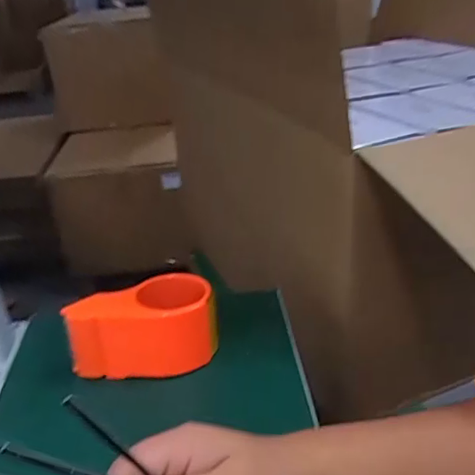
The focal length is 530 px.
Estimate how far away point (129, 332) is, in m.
0.49
